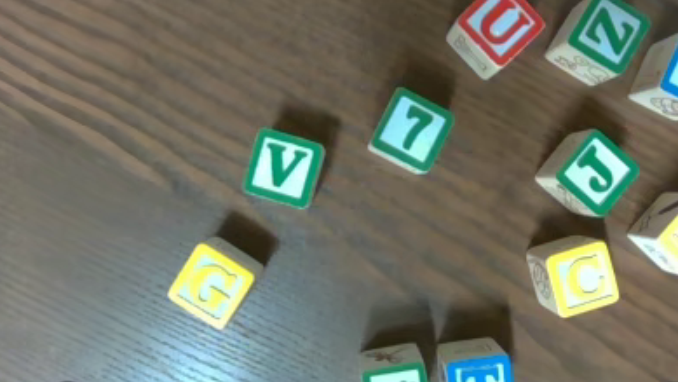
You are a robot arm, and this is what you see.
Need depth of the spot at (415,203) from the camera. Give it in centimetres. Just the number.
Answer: 28.7
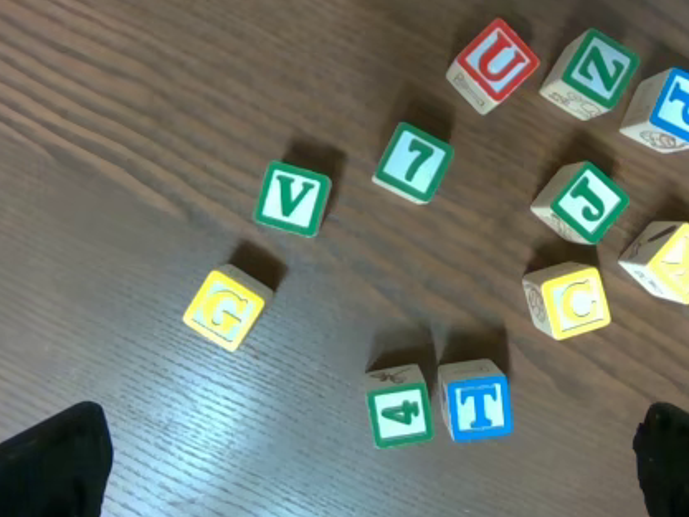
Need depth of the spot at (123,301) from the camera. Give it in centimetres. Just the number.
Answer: 29.3
